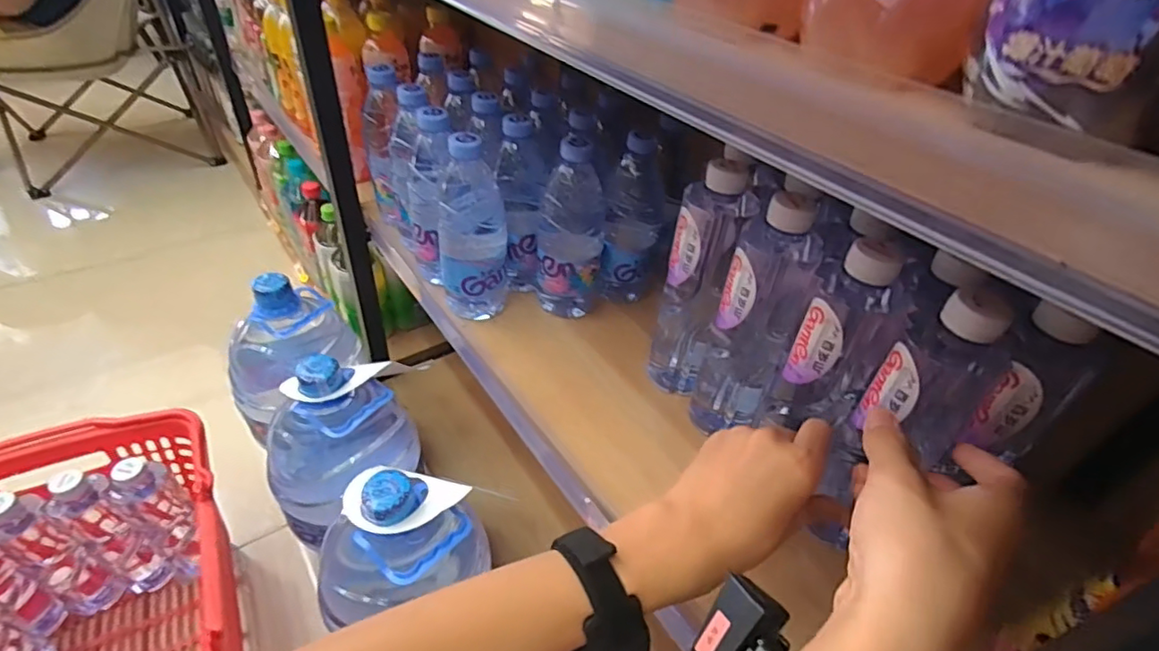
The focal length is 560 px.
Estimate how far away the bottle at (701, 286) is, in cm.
50.0
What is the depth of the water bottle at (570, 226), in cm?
59.5
